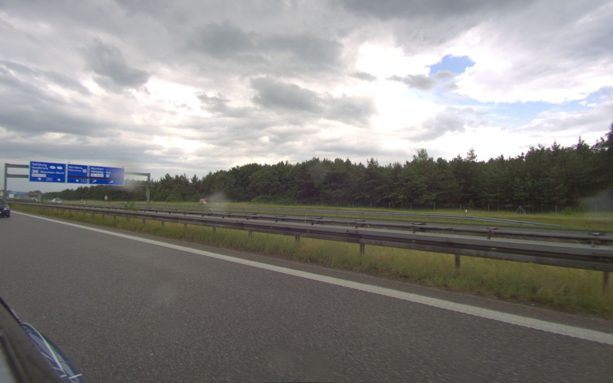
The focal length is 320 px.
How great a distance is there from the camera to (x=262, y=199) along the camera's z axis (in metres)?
78.1

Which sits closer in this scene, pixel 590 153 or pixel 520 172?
pixel 520 172

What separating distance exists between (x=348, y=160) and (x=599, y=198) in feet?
149

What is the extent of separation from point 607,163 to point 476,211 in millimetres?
16573

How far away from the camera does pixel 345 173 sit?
6027 centimetres

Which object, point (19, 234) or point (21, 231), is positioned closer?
point (19, 234)

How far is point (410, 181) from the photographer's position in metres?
52.2

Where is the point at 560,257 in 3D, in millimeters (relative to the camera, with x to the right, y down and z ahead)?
(3661, 918, 4500)

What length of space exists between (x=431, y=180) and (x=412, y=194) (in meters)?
4.98

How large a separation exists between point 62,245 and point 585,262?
12601 mm

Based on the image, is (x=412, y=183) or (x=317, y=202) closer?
(x=412, y=183)

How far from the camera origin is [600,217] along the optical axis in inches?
1359

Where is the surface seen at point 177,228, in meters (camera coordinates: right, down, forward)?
(-4.96, 1.46, 12.67)

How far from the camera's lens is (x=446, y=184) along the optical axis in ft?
177

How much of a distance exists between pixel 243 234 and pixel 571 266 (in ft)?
27.1

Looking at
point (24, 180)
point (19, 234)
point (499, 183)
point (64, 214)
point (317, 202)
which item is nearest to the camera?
point (19, 234)

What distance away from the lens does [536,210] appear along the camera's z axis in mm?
46687

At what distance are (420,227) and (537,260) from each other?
464cm

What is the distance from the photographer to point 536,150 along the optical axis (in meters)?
47.8

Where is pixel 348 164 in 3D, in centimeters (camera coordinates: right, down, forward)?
(1122, -608, 7609)

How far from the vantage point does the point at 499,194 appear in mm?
45003

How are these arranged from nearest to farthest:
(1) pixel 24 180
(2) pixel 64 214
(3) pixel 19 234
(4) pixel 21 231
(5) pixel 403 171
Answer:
1. (3) pixel 19 234
2. (4) pixel 21 231
3. (2) pixel 64 214
4. (5) pixel 403 171
5. (1) pixel 24 180

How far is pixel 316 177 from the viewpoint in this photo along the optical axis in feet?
225
